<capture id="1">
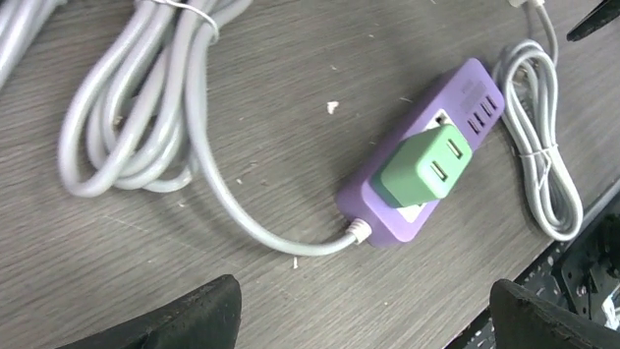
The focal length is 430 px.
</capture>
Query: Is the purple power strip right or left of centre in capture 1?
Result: right
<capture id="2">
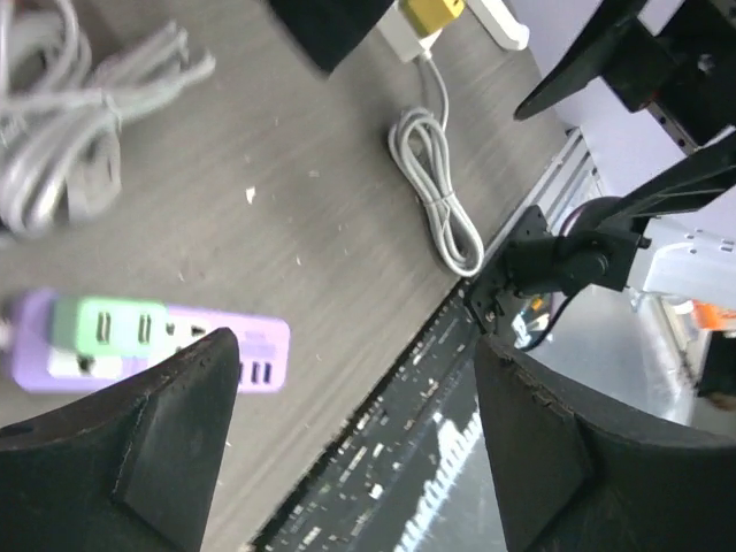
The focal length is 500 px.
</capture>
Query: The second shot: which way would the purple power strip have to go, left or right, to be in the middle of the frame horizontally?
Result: right
